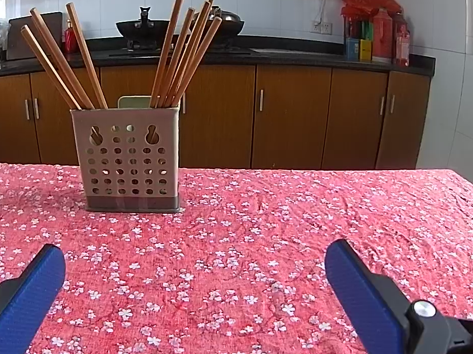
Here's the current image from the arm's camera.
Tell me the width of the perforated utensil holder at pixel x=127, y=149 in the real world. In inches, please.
Something like 5.0 inches.
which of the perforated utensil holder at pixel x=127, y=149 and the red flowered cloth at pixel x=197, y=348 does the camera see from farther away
It's the perforated utensil holder.
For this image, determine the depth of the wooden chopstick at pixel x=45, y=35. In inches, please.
Roughly 10.8 inches.
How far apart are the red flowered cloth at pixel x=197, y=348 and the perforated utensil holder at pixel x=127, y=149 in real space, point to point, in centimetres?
About 24.1 centimetres, straight-line.
